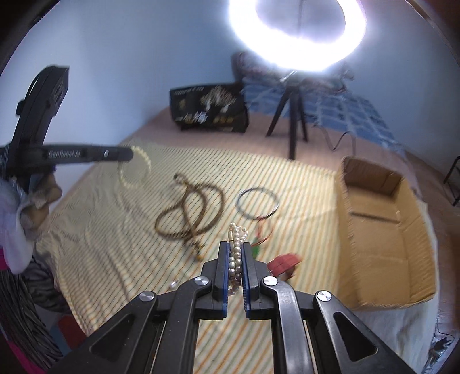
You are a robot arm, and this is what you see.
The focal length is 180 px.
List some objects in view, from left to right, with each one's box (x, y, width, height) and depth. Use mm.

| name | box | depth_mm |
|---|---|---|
| brown braided rope | [154, 173, 71, 86] | 265 |
| blue patterned blanket | [243, 79, 163, 80] | 680 |
| red string | [252, 217, 21, 30] | 268 |
| black tripod | [266, 72, 42, 88] | 318 |
| red fabric item | [267, 253, 34, 24] | 174 |

